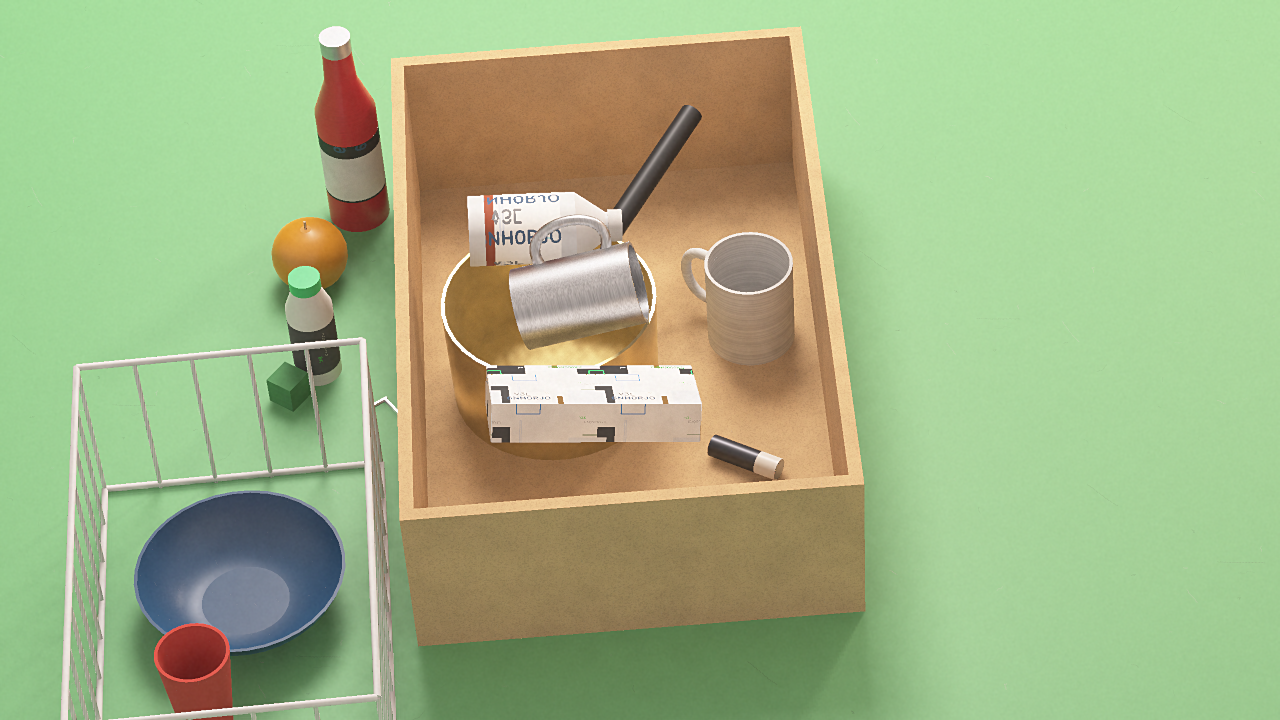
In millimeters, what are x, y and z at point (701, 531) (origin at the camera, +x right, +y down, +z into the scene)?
(53, 149, 3140)

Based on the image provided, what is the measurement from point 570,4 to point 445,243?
14.85 inches

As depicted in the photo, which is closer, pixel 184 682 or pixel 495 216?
pixel 184 682

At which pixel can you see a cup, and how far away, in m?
(195, 669), 3.161 m

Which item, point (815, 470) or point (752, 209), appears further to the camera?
point (752, 209)

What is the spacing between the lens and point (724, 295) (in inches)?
133.29

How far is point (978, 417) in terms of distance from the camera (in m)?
3.386

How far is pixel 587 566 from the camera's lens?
316.4 centimetres

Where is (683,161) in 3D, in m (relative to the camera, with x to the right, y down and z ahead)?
(0.044, -0.199, 3.627)

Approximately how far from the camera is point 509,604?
3.195 metres

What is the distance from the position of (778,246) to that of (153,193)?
0.666 metres

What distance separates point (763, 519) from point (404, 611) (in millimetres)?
353

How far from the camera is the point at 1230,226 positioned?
3.545m

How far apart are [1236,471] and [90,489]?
3.483 ft

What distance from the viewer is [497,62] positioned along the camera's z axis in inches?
138.50

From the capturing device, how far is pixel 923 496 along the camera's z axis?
3.322m

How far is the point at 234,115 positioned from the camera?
3730mm

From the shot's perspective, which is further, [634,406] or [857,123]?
[857,123]

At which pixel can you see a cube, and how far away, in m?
(288, 386), 3.420 m
